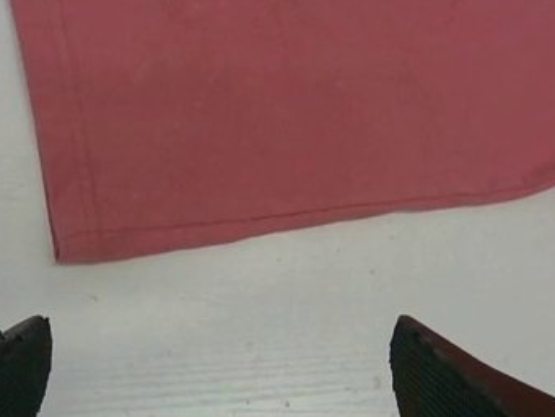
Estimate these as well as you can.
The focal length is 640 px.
I'd like to know the distance between the spot at pixel (x=410, y=209) and the spot at pixel (x=134, y=23). Use cm.
Roughly 16.4 centimetres
Which sits further from the lens, the spot at pixel (x=410, y=209) or the spot at pixel (x=399, y=364)?
The spot at pixel (x=410, y=209)
the depth at the spot at pixel (x=126, y=118), in cm?
Roughly 29.3 centimetres
If I drew a straight line from the spot at pixel (x=117, y=51) to the spot at pixel (x=399, y=364), how long would it be, in cm?
Roughly 20.9 centimetres
Distance, the spot at pixel (x=184, y=13) to the spot at pixel (x=126, y=118), in cm?
Roughly 5.7 centimetres
What's the z-distance of the spot at pixel (x=300, y=284) from the camera, in cm?
Roughly 31.3 centimetres
Find the distance between the spot at pixel (x=117, y=51) and the camera. Use cm.
Roughly 29.4 centimetres
Tell me how far into the scene the spot at pixel (x=184, y=13) sits, measured from the camera. Use cm.
Roughly 30.5 centimetres
